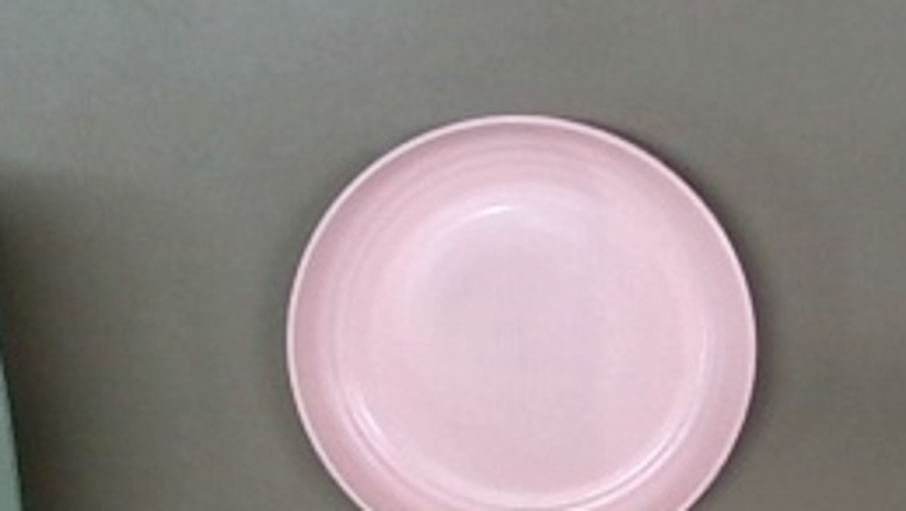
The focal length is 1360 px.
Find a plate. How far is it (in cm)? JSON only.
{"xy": [519, 306], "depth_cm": 59.1}
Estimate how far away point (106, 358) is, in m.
0.605
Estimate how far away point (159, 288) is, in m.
0.598
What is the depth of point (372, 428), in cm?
59.9
